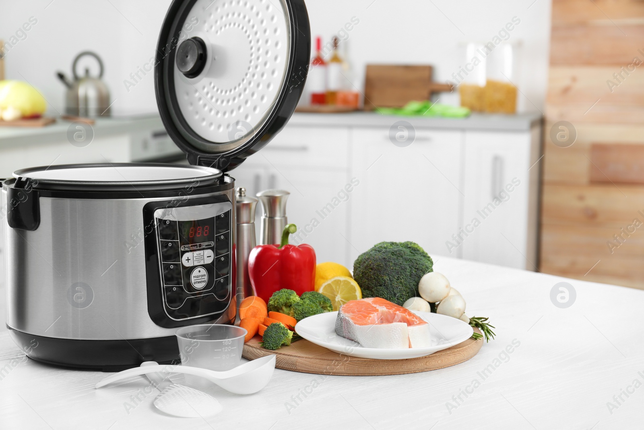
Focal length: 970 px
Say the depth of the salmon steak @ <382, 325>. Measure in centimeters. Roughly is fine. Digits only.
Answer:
111
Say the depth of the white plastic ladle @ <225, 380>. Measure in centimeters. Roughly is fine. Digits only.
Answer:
103
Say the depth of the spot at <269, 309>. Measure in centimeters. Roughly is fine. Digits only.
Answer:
123
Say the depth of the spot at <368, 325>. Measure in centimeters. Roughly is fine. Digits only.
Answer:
112
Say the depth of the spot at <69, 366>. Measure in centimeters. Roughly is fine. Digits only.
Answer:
110
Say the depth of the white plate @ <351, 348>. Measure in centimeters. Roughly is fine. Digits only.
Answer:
109
